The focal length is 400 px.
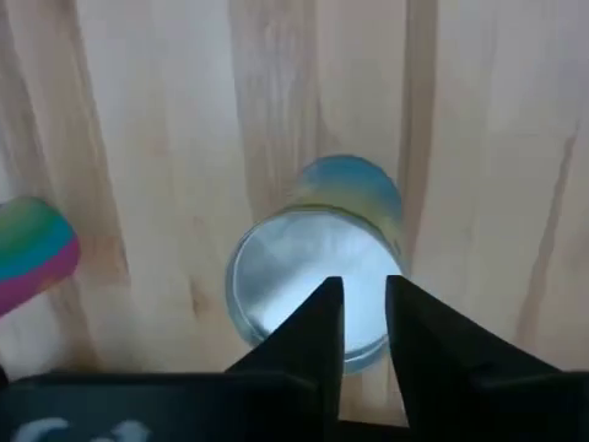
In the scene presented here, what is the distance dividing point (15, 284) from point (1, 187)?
7.6 centimetres

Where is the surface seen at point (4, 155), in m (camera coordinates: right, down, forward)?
(-0.185, -0.042, 0.269)

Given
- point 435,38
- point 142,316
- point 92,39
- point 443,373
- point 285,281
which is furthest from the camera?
point 142,316

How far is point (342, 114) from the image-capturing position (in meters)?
0.21

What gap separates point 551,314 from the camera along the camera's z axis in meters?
0.23

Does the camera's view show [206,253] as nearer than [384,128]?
No

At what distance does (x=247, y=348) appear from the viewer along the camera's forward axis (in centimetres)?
28.1

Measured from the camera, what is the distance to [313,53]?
0.21m

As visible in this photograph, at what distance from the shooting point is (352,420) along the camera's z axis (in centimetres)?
28.4

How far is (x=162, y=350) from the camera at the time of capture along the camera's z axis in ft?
0.97

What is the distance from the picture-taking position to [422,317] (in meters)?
0.08

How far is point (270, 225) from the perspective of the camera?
5.16 inches

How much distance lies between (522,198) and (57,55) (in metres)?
0.28

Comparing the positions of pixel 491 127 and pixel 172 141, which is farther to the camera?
pixel 172 141

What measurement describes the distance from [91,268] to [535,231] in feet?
0.94

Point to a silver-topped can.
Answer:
(319, 276)

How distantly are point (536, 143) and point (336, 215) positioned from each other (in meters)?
0.14

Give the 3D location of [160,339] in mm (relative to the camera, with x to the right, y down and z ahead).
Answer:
(-96, 86, 294)
